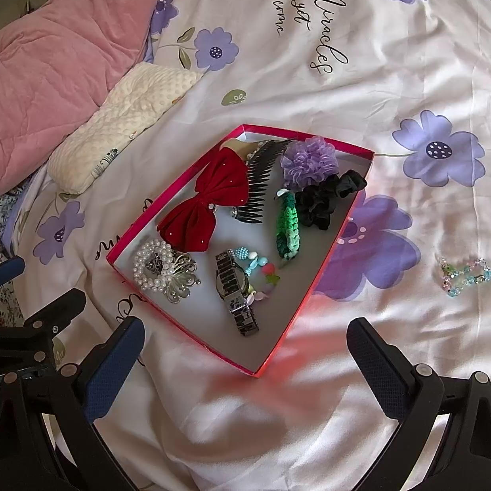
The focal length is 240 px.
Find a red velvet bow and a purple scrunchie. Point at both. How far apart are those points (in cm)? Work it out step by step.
Red velvet bow: pixel (186, 228), depth ≈ 25.6 cm
Purple scrunchie: pixel (308, 162), depth ≈ 26.3 cm
Difference across the image ≈ 15.6 cm
Depth difference = 26.3 − 25.6 = 0.7 cm
Distance = √(difference across the image² + depth difference²) = √(15.6² + 0.7²) = 15.6 cm
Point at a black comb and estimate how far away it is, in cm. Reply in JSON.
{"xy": [259, 166], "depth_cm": 26.6}
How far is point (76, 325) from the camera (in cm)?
24.7
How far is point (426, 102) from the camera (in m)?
0.270
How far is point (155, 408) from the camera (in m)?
0.175
